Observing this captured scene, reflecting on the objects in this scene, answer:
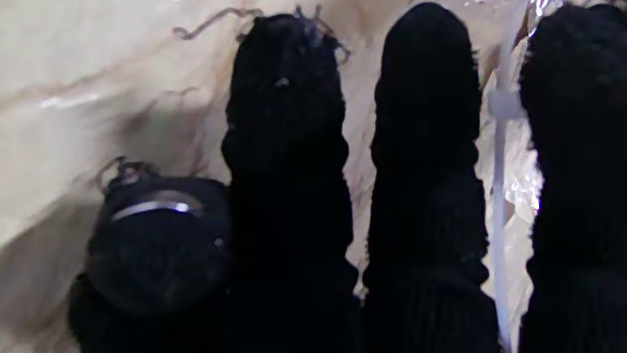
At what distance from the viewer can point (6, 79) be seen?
9.2 cm

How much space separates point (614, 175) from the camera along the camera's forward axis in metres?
0.079

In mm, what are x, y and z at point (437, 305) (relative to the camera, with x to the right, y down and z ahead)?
(23, 23, 107)

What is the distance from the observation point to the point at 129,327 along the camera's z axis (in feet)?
0.313

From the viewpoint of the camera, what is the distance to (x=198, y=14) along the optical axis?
0.113m

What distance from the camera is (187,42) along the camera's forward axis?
0.113 metres

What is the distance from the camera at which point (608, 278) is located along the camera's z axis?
101 millimetres

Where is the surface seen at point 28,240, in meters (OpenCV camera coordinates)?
(-0.045, 0.010, 0.102)

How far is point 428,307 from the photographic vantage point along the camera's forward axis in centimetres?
10.7

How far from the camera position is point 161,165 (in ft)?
0.378

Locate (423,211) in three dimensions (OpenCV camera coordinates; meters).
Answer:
(0.022, 0.007, 0.117)

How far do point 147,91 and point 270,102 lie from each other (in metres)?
0.025

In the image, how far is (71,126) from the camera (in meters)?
0.102
